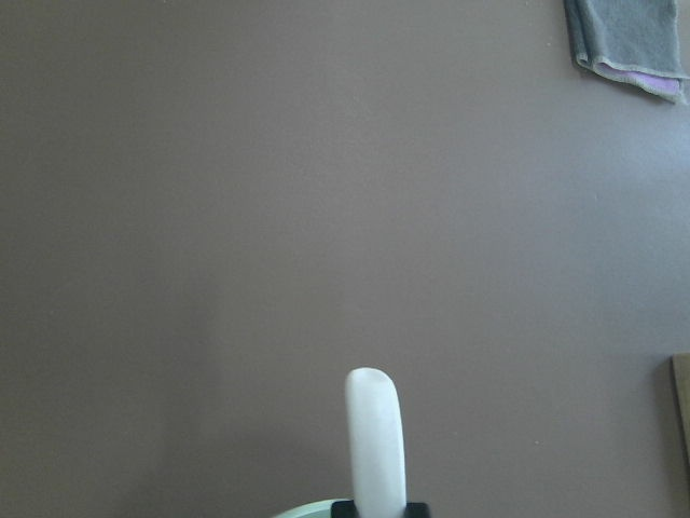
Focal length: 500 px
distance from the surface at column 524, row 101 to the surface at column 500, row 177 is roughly 2.9 inches
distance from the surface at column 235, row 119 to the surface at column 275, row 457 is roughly 7.4 inches
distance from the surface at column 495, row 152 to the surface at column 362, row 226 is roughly 4.9 inches
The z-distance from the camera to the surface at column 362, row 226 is 11.9 inches.
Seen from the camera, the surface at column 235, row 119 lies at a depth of 11.6 inches.
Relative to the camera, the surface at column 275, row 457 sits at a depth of 9.8 inches.
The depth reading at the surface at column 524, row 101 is 15.0 inches.
